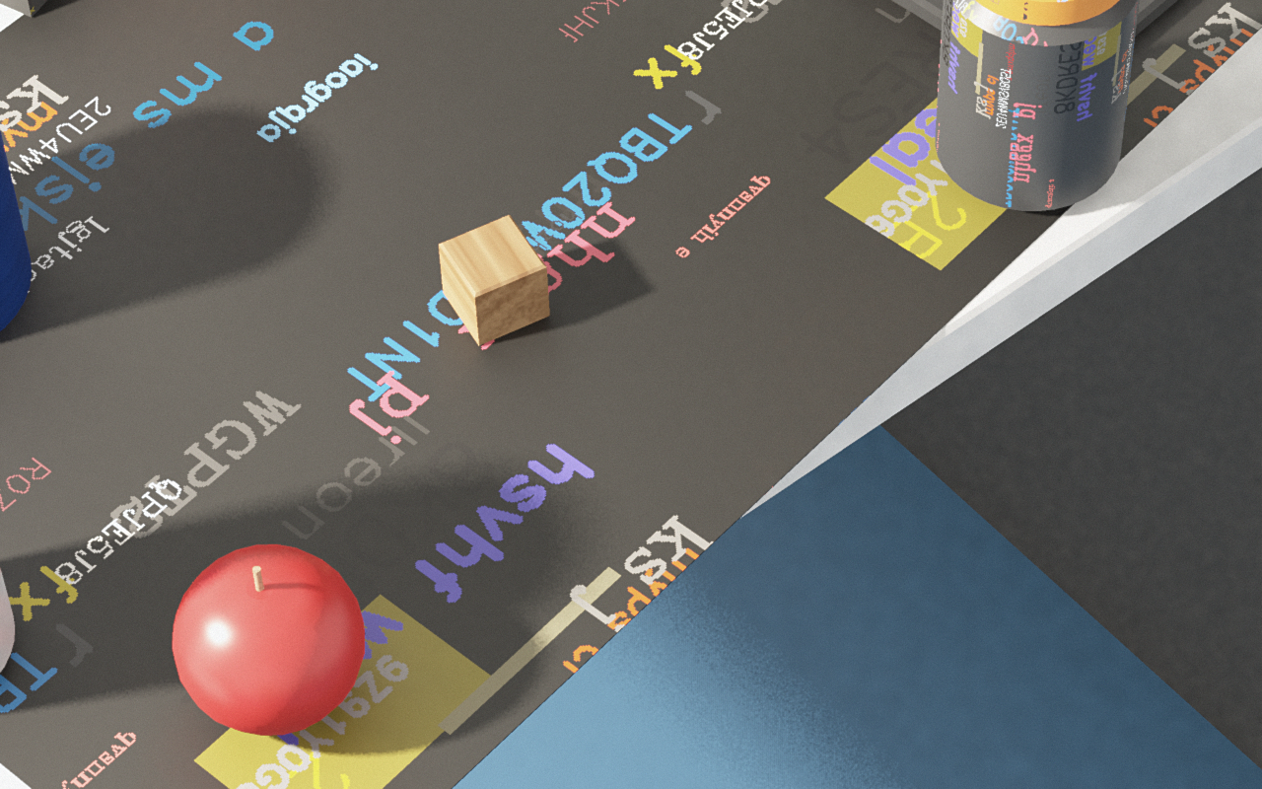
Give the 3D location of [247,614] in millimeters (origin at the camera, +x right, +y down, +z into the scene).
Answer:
(-119, 68, 1122)

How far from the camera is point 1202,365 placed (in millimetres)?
1934

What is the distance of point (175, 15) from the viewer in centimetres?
136.4

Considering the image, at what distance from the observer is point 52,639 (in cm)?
118.5

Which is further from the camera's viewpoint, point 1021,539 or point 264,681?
point 1021,539

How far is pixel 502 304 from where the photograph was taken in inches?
49.13

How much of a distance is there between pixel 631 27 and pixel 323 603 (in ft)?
1.044

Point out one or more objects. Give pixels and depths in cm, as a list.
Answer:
- cube (494, 279): 124.1 cm

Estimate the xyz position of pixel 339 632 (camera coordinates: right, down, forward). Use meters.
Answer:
(-0.091, 0.074, 1.130)

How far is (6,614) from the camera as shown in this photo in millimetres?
1165

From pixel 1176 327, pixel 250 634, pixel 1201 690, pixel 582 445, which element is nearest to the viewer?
pixel 250 634

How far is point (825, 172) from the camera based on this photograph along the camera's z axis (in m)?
1.307

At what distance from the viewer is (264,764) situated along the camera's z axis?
1152mm

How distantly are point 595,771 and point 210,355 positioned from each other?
90.6 centimetres

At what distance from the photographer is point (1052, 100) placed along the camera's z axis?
1240 millimetres

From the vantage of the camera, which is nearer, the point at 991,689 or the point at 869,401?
the point at 869,401

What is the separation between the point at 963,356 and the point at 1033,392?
0.829 meters

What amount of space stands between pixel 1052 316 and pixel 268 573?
0.976 m
